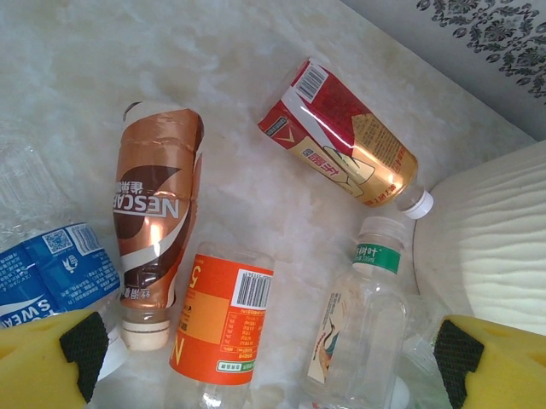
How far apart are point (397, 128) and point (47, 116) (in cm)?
34.5

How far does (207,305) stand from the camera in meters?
0.213

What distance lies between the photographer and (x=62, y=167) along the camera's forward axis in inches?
9.67

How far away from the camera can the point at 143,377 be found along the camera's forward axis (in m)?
0.241

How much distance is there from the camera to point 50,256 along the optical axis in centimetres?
18.1

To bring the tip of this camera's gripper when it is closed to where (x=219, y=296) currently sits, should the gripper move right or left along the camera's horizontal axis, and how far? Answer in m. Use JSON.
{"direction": "left", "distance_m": 0.031}

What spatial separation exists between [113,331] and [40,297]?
0.164 ft

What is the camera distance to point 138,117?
216 mm

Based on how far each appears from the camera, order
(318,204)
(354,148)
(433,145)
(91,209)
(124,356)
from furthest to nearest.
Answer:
(433,145)
(318,204)
(354,148)
(91,209)
(124,356)

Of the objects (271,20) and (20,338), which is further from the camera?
(271,20)

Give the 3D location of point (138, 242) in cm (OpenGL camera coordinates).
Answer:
(-8.2, -2.2, -21.4)

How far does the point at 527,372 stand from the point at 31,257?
20.8cm

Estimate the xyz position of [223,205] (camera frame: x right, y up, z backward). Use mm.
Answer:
(-37, 1, -289)

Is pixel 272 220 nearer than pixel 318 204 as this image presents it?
Yes

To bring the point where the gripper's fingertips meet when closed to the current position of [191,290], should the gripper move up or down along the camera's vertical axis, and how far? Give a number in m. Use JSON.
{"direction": "down", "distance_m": 0.022}

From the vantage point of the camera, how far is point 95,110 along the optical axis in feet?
0.859

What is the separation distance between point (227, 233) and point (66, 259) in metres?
0.127

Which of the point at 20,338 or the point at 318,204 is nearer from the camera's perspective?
the point at 20,338

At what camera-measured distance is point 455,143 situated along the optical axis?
0.421m

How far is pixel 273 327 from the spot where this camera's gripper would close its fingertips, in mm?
204

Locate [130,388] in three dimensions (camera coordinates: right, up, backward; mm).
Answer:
(-98, -129, -236)

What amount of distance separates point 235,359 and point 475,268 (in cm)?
21.9

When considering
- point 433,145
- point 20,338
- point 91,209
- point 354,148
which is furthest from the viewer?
point 433,145

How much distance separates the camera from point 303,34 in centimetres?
35.8

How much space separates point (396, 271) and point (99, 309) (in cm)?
22.9

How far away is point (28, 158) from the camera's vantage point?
0.780 ft

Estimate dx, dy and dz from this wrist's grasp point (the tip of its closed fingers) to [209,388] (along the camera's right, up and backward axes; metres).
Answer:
(-0.038, -0.081, -0.118)
